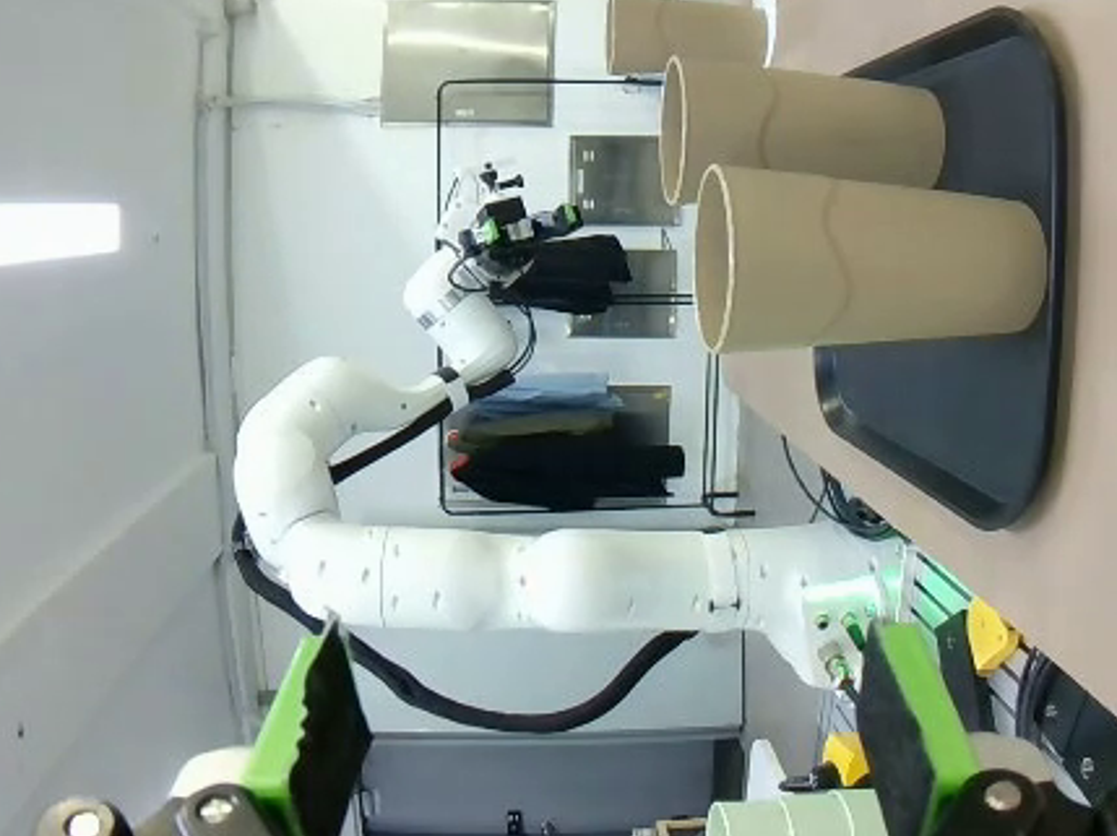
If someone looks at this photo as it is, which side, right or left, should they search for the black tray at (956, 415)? right
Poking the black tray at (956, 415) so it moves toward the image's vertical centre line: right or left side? right
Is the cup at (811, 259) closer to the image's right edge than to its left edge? yes
